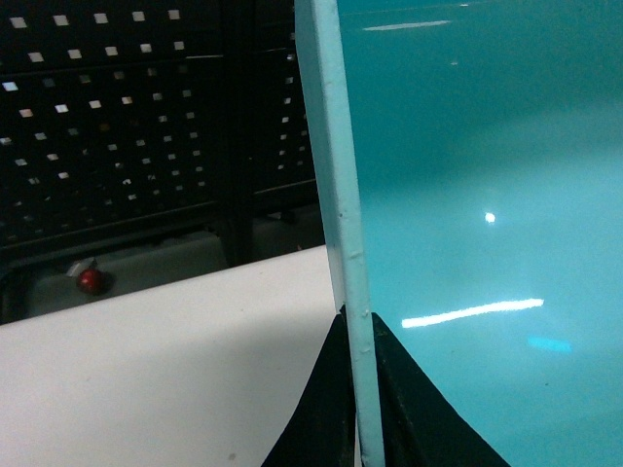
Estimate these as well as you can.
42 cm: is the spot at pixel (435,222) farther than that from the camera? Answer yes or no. no
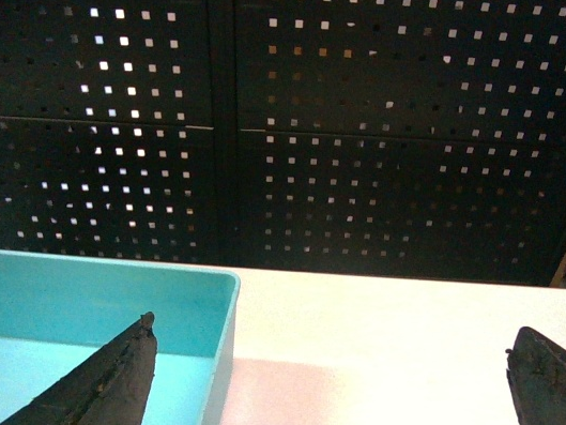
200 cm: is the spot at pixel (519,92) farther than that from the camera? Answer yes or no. no
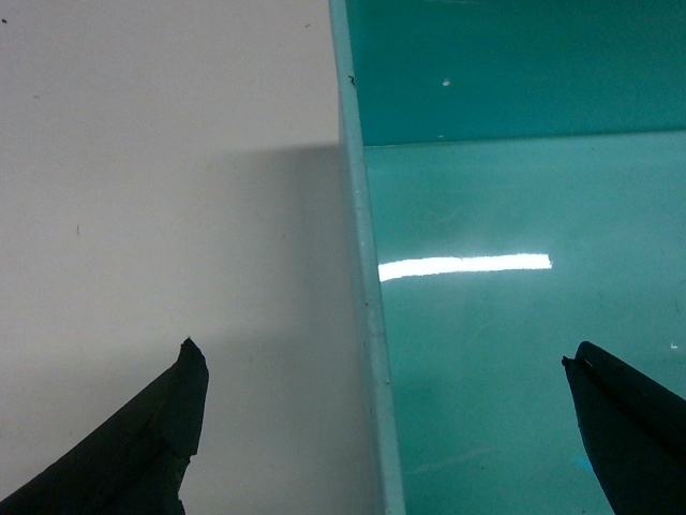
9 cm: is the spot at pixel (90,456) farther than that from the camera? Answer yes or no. no
